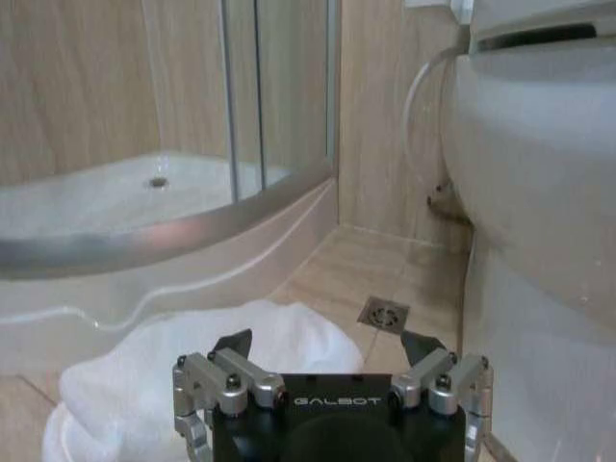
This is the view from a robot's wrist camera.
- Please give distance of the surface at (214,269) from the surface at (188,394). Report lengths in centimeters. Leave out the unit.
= 54.8
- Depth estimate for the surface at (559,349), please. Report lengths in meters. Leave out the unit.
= 0.393
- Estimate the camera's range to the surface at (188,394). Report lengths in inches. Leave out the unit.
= 6.1
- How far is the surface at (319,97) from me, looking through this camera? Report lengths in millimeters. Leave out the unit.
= 1034
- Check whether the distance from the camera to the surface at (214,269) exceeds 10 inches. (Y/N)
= Y
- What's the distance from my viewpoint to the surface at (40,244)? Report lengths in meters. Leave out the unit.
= 0.569
